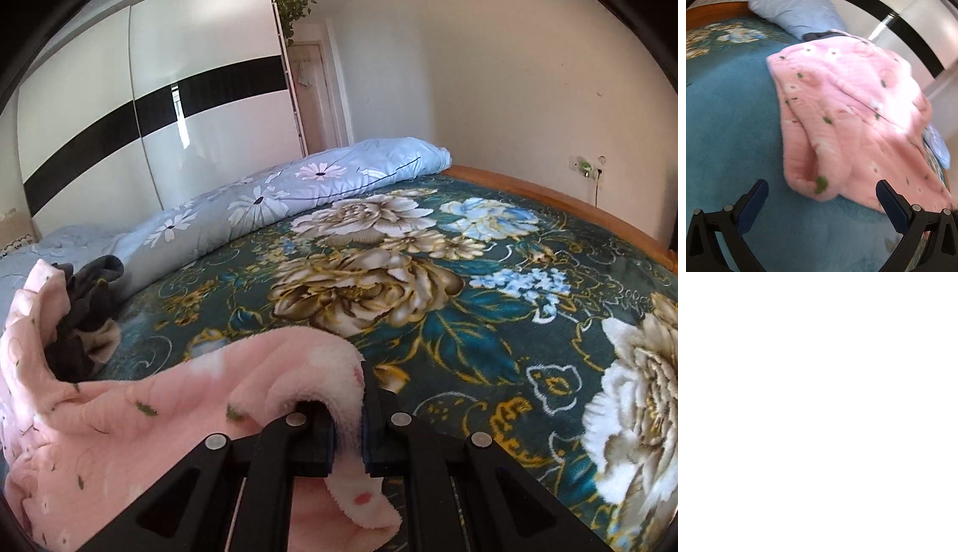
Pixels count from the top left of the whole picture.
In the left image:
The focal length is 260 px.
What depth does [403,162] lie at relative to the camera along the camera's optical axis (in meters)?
0.662

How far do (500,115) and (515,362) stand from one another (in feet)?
5.742

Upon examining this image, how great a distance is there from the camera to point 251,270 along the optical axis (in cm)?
39.5

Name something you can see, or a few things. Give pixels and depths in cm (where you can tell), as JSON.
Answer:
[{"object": "rolled pale blue quilt", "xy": [271, 195], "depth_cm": 57.6}, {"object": "dark garment", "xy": [84, 306]}]

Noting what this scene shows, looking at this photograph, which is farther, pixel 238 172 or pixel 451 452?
pixel 238 172

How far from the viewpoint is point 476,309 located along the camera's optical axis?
23.2 cm

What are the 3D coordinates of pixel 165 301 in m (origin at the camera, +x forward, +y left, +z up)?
(0.384, 0.304, -0.037)

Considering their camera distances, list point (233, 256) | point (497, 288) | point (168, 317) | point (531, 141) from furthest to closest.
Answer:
point (531, 141)
point (233, 256)
point (168, 317)
point (497, 288)

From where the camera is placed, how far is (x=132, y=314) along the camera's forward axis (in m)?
0.371

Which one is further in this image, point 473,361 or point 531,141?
point 531,141

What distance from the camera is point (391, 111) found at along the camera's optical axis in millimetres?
2070

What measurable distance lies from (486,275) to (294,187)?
482 mm

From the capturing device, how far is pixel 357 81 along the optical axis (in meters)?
2.199

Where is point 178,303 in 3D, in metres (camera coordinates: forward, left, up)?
(0.363, 0.259, -0.038)

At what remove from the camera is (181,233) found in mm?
520

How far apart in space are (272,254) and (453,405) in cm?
35.6

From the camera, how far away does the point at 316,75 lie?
2.540m

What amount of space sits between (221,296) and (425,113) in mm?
2134
